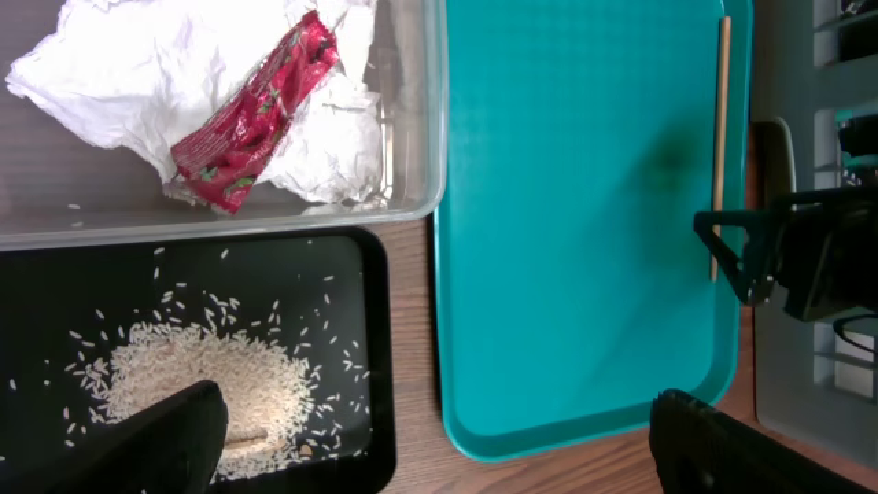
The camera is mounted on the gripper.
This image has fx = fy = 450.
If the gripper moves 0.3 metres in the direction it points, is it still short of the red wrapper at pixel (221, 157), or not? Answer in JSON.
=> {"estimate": false}
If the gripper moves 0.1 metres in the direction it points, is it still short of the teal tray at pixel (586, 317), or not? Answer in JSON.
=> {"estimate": true}
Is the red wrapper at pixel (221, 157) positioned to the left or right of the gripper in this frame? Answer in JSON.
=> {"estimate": "left"}
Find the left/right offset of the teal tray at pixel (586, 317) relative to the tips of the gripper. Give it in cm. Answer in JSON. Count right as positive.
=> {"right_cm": 12.8}
